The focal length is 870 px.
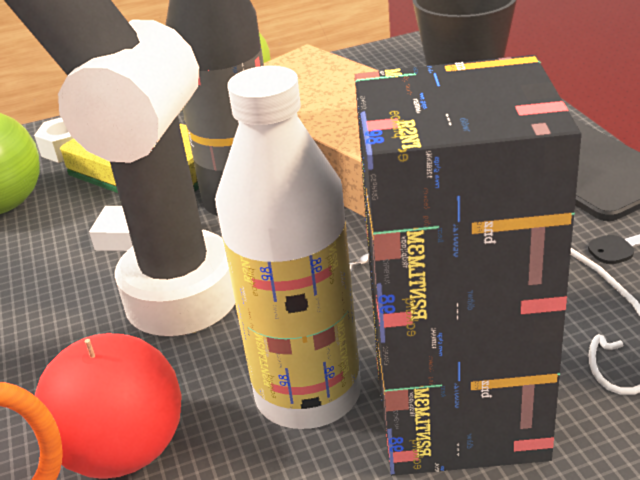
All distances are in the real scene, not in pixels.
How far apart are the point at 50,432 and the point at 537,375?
218mm

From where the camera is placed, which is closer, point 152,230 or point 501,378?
point 501,378

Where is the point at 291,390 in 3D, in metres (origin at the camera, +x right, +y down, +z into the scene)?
(-0.014, 0.076, 0.440)

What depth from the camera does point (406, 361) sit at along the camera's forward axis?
1.250 feet

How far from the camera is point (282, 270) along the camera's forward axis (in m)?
0.40

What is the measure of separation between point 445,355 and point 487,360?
1.9 centimetres

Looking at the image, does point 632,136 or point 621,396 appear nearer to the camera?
point 621,396

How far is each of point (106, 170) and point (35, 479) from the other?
12.13 inches

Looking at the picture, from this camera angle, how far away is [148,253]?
0.51 m

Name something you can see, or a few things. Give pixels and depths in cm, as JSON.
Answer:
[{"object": "key", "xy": [613, 248], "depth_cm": 55.0}, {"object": "bottle", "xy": [288, 256], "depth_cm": 39.1}]

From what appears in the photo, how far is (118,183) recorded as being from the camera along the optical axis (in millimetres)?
484

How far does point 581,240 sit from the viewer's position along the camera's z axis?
0.56 meters

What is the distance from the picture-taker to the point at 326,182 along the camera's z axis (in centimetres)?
39.0

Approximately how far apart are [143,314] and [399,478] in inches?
7.28

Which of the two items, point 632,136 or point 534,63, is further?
point 632,136

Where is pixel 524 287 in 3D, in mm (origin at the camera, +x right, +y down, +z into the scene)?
(84, 20, 359)

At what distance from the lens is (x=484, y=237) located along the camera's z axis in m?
0.34

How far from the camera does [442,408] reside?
1.309 feet
